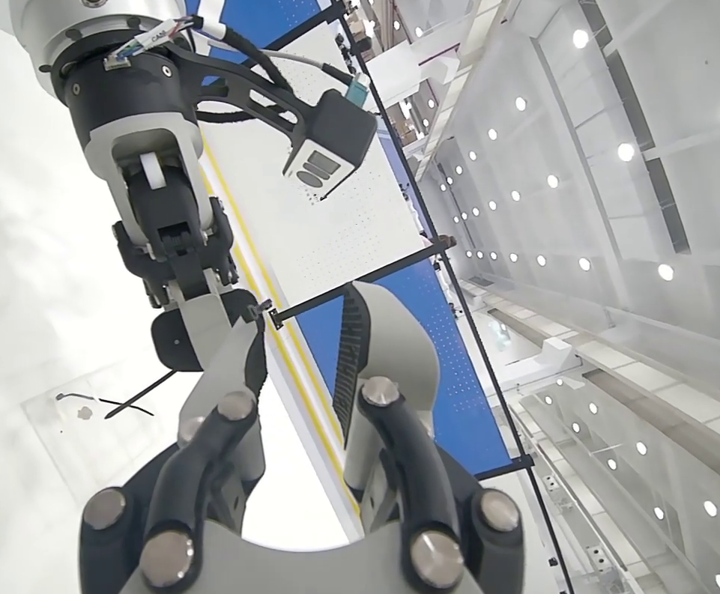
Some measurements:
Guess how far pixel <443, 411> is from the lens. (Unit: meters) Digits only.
2.09
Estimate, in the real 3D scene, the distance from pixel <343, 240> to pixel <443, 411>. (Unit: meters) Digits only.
1.09
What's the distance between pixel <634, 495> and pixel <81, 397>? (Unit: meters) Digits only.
7.52
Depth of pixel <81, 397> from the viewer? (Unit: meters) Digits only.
0.28
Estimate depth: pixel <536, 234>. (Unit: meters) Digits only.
6.97
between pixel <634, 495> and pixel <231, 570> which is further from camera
pixel <634, 495>
